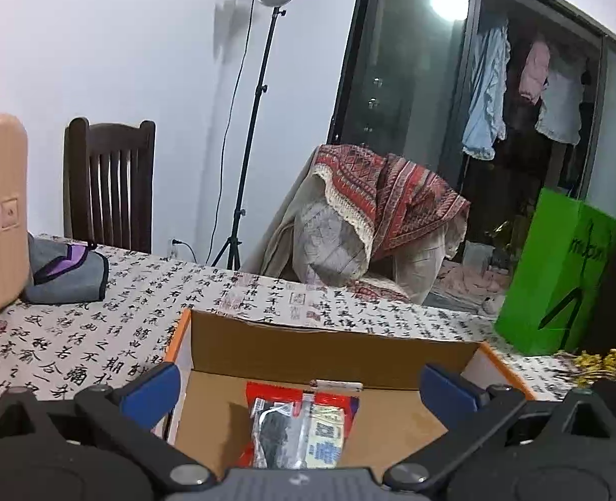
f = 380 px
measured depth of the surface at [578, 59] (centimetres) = 219.9
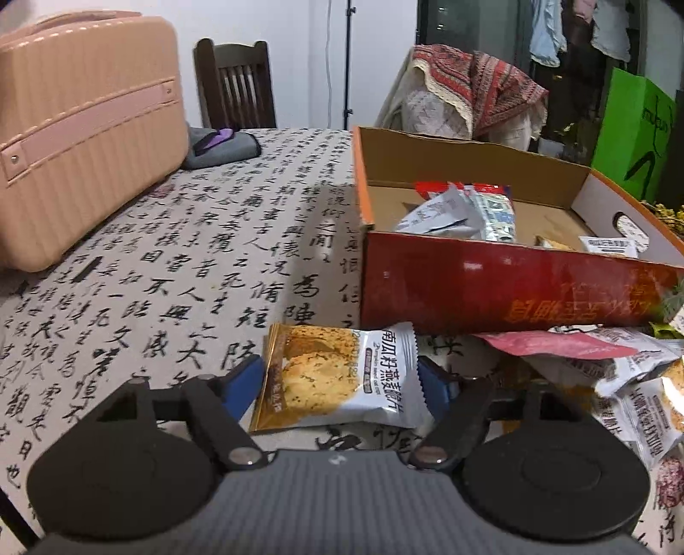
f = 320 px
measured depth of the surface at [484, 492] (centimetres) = 4.5
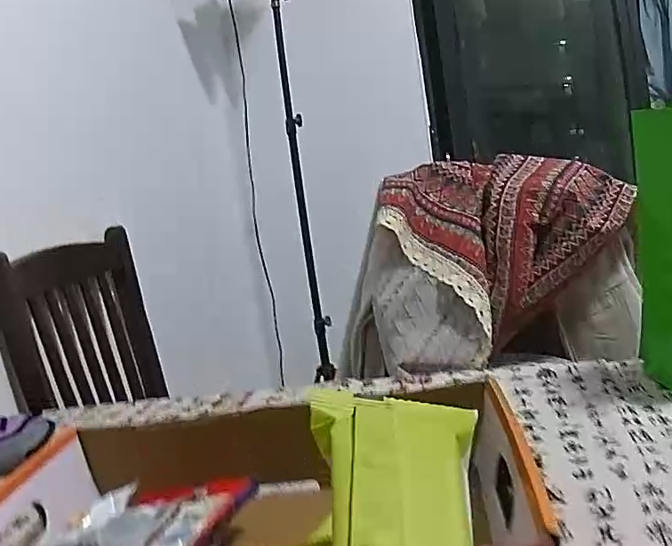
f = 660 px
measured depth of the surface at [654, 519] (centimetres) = 34.6
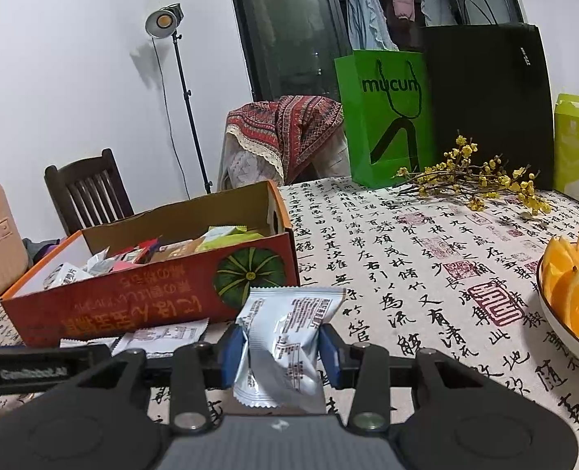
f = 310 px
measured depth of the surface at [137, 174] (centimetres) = 139.6
